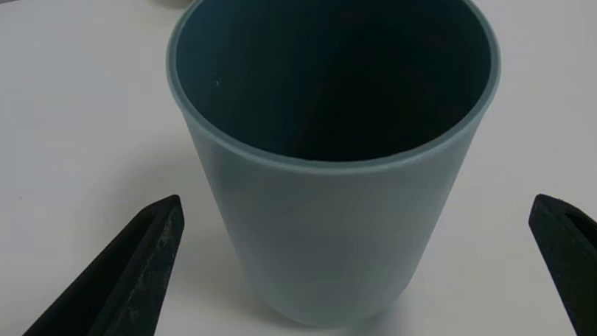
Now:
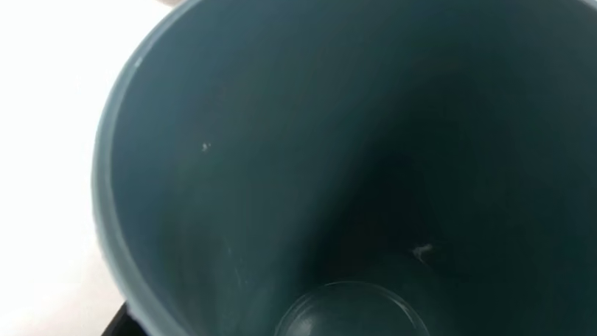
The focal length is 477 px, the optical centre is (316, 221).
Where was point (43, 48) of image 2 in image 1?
[67, 46]
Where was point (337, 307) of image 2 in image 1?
hidden
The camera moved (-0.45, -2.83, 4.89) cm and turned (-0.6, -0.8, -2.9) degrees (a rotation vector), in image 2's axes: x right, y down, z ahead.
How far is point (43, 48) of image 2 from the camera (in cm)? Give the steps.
In image 1: (67, 46)
Lens distortion: small
Corrected for the turn = (67, 46) rotated by (0.6, 0.8, 2.9) degrees = (84, 29)
Shift in x = 84 − 43 = 41 px
Pixels from centre = 84 − 316 = -232 px
Depth = (focal length × move right − pixels from centre × move ahead) / shift = (477 × (-0.45) − (-232) × 4.89) / 41 = (-214.65 − (-1134.48)) / 41 = 919.83 / 41 = 22.4 cm
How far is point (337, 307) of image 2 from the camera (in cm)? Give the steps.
In image 1: hidden, so can't triangulate
Depth by eye ≈ 16.4 cm
